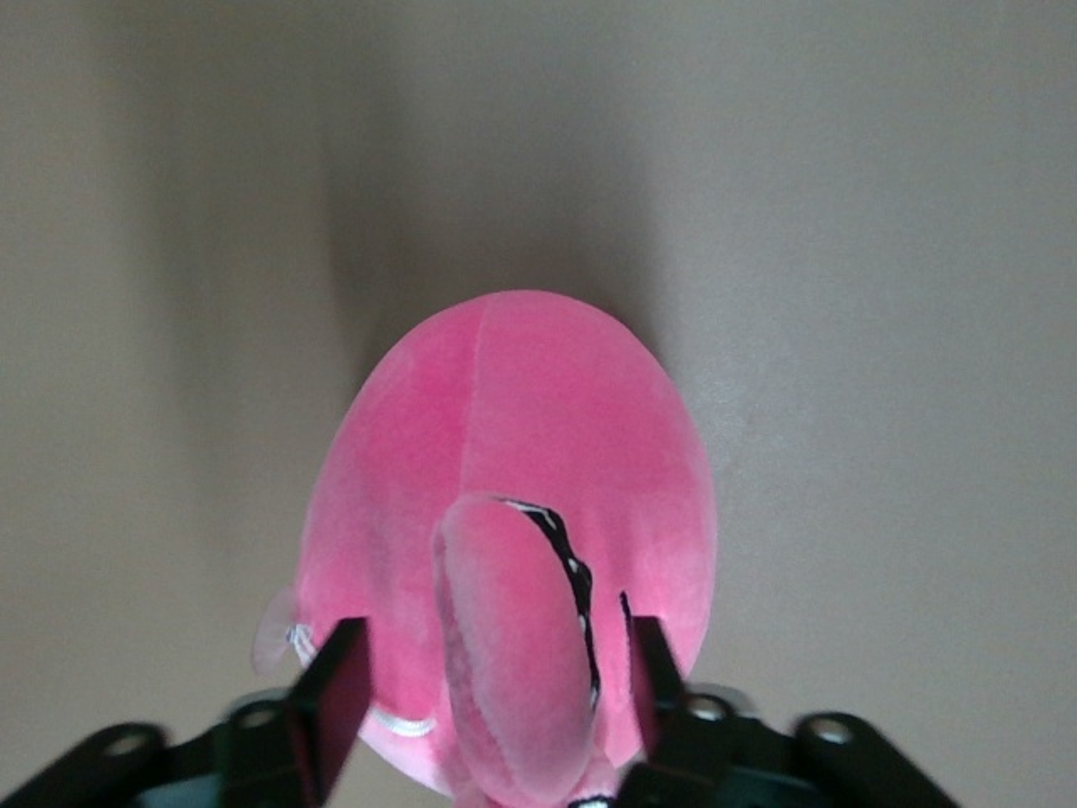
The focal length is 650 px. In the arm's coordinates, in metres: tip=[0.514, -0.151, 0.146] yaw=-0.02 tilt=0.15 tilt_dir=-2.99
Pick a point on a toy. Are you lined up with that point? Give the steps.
Toy: pixel (547, 487)
Spot straight below the gripper: (499, 643)
Error right in the picture ~ 0.010 m
Error up in the picture ~ 0.035 m
Picture right, in the arm's axes = (cos(yaw), sin(yaw)) = (cos(-0.02), sin(-0.02)) = (1.000, -0.020)
Picture up, in the arm's axes = (-sin(yaw), cos(yaw)) = (0.020, 1.000)
Move = error right * picture right + error up * picture up = 0.010 * (1.000, -0.020) + 0.035 * (0.020, 1.000) = (0.011, 0.035) m
Target = tip + move = (0.514, -0.151) + (0.011, 0.035) = (0.525, -0.116) m
Length of the move = sqrt(0.011**2 + 0.035**2) = 0.037 m
Lined up (within 0.02 m)? 0.037 >= 0.02, so no
